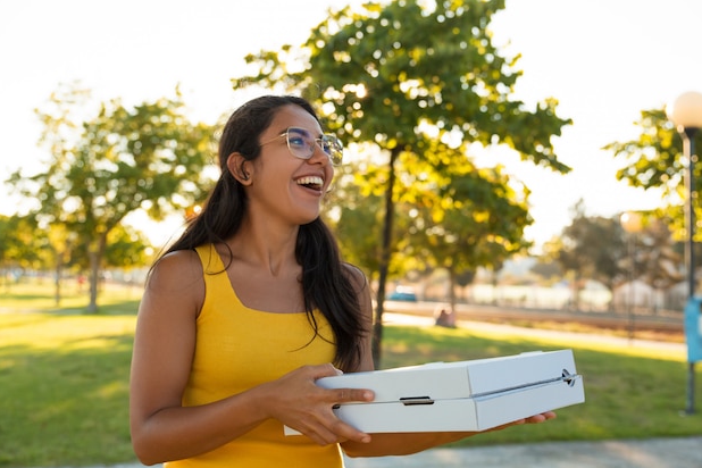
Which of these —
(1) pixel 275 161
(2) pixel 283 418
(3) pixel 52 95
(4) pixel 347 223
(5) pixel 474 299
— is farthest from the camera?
(5) pixel 474 299

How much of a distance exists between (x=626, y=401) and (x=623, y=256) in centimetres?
4301

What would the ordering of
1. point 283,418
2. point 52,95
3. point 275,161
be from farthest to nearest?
point 52,95
point 275,161
point 283,418

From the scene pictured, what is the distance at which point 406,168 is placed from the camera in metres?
9.03

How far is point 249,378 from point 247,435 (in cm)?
12

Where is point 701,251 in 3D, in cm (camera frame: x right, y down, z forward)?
(2041, 103, 4519)

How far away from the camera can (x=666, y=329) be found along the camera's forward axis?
3087 cm

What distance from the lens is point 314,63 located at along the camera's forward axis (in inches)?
293

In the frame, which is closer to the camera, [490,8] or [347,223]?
[490,8]

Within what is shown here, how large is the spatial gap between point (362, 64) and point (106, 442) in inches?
168

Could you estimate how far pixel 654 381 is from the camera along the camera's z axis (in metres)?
11.8

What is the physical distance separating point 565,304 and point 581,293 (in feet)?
41.7

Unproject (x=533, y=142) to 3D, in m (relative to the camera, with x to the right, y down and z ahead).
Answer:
(1.86, -0.93, 7.91)

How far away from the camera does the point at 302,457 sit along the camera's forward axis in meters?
1.72

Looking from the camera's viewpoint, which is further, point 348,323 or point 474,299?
point 474,299

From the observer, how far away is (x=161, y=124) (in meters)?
31.1

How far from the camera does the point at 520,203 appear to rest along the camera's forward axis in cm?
840

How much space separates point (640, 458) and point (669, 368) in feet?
25.4

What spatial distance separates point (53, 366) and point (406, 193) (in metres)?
6.89

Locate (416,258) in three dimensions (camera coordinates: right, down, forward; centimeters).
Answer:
(131, 49, 1562)

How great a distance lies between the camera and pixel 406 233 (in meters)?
14.1

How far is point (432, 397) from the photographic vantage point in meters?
1.34

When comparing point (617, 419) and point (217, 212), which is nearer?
point (217, 212)
